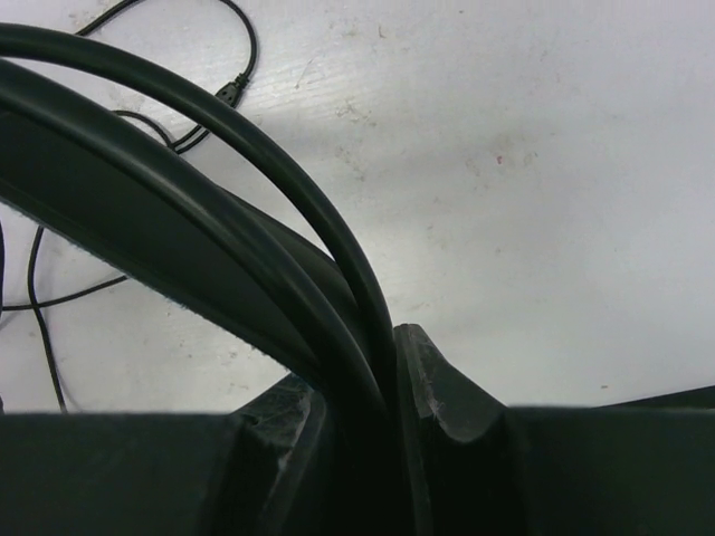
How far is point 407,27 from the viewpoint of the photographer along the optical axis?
0.318 metres

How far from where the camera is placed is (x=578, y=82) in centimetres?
32.5

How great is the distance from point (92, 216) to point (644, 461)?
0.083 meters

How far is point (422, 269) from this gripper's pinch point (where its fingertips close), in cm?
21.9

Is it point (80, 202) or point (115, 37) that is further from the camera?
point (115, 37)

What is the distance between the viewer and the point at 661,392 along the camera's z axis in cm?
39.0

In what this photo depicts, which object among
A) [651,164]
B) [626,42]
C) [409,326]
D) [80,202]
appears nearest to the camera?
[80,202]

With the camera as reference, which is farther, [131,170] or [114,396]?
[114,396]

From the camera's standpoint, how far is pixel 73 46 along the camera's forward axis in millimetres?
94

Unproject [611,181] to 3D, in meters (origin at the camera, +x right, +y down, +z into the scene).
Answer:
(0.187, -0.064, 0.343)

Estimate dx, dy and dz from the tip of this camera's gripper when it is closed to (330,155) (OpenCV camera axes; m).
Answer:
(-0.025, -0.097, 0.193)

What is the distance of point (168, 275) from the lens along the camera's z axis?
0.083 metres

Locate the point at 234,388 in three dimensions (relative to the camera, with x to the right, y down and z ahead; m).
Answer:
(-0.097, 0.096, 0.392)

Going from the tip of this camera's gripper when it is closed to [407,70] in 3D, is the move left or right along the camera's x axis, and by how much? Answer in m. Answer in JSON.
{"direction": "right", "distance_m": 0.028}

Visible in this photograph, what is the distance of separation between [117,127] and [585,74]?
33.3cm

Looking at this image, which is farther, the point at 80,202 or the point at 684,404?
the point at 684,404

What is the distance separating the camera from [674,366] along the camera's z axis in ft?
1.259

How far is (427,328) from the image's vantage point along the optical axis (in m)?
0.377

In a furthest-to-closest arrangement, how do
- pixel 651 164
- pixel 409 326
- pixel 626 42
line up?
pixel 651 164 > pixel 626 42 > pixel 409 326

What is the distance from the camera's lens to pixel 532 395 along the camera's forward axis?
15.43 inches

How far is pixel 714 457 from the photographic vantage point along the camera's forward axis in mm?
30

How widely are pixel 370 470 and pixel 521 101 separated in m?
0.305

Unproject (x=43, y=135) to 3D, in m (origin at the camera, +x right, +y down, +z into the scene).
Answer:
(-0.052, -0.022, 0.082)

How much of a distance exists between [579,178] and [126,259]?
33.5 cm

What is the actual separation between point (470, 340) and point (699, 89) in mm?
244

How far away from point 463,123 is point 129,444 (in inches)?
13.16

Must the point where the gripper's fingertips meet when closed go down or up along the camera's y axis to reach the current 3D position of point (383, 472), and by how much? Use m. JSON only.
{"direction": "down", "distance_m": 0.021}
